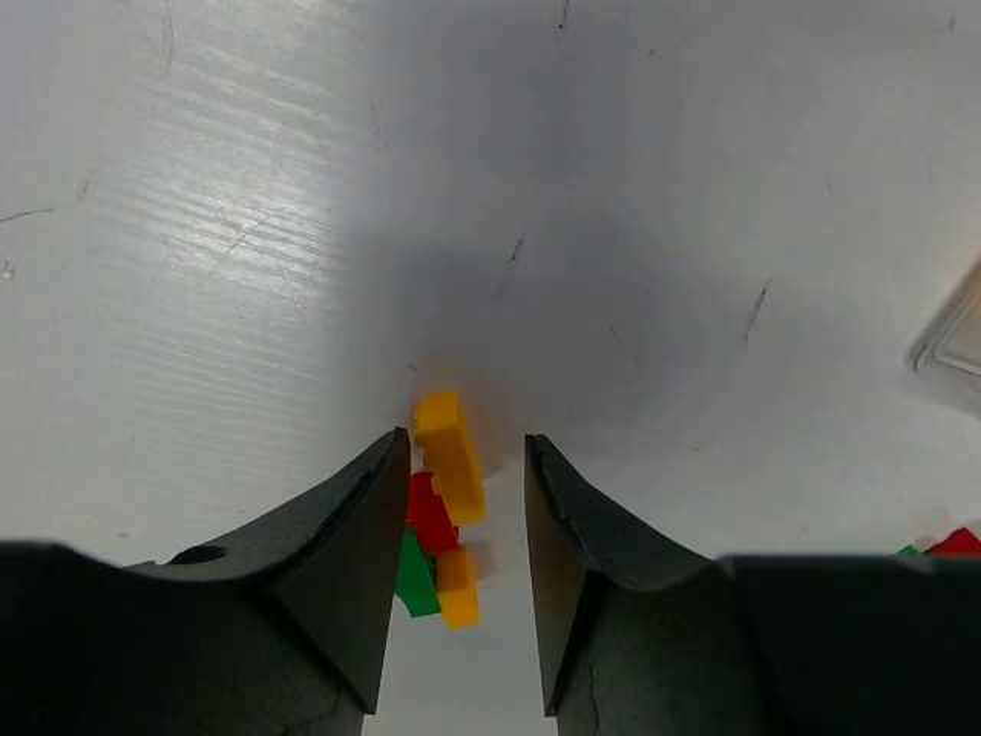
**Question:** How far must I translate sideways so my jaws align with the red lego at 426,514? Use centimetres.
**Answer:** Left by 1.0 cm

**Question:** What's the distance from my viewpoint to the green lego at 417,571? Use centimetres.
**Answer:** 16.7 cm

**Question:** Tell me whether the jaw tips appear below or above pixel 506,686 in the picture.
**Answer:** Above

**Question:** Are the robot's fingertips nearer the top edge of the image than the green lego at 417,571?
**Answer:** Yes

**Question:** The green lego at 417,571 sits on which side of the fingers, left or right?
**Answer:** Left

